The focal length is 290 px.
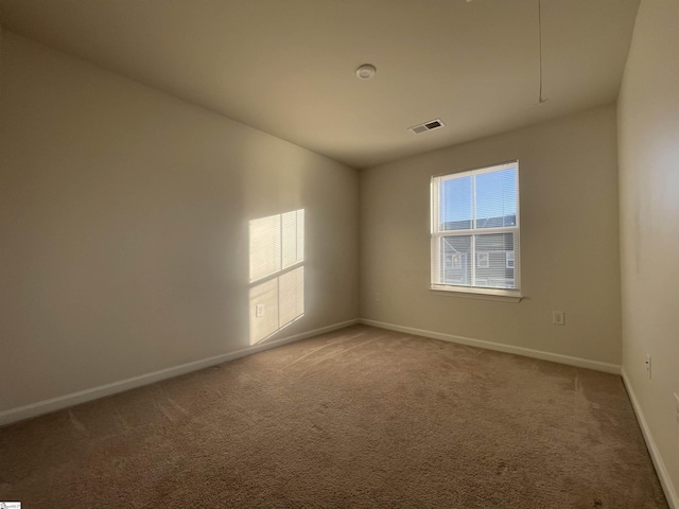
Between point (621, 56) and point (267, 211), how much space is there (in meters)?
3.10

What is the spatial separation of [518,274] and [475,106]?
1.74 meters

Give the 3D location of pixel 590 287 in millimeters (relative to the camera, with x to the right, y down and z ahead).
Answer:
(2290, 305, 2633)

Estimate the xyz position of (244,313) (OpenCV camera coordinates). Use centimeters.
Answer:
(-98, 61, 297)

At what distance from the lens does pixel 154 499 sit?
1.21 m

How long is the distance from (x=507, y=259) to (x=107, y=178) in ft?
12.2

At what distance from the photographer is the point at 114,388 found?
215 centimetres

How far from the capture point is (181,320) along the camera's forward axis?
253 centimetres

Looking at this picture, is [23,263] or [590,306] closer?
[23,263]

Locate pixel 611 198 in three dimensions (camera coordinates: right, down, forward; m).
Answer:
(2.39, -0.49, 2.54)

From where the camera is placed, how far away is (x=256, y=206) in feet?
10.2

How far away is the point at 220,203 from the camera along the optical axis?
279cm

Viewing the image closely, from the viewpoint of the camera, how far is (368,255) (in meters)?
4.36

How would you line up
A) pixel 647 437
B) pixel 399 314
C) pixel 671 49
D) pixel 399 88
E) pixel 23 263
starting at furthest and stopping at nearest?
pixel 399 314
pixel 399 88
pixel 23 263
pixel 647 437
pixel 671 49

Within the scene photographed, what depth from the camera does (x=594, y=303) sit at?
261 cm

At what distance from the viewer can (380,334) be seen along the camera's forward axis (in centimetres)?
381

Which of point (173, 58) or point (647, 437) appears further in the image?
point (173, 58)

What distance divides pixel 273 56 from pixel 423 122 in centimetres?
161

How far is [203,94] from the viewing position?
2463 millimetres

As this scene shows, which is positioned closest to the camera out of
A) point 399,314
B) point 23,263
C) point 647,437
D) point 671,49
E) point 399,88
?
point 671,49

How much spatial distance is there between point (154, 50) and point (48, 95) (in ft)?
2.50

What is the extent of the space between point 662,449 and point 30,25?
4.07m
